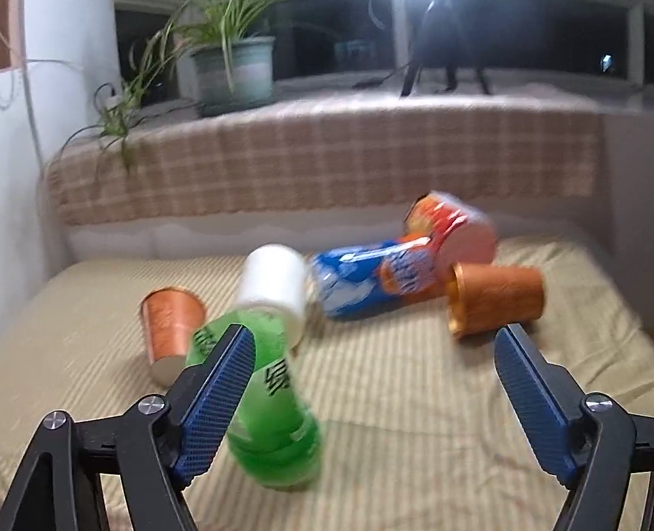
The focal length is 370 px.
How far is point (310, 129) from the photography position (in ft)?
1.462

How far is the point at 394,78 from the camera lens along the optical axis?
1049 millimetres

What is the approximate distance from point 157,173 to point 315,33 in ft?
2.785

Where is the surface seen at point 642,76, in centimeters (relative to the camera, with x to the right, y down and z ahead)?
(110.7, -65.5, 82.8)

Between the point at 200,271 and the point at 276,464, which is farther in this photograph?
the point at 200,271

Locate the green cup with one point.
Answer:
(277,423)

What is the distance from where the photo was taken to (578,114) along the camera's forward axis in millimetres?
372

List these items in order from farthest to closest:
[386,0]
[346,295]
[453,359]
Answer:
[386,0] → [346,295] → [453,359]

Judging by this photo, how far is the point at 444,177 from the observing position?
44.9 centimetres

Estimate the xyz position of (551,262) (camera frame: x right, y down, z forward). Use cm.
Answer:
(26.9, 0.1, 39.2)

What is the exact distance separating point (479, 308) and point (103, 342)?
1.357 ft

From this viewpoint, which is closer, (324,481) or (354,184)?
(324,481)

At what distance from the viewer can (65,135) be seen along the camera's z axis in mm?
586

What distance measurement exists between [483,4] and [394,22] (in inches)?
12.09

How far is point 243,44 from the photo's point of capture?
1.622ft

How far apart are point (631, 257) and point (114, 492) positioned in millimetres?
750

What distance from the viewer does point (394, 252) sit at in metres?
0.370

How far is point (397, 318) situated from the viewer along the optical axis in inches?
14.66
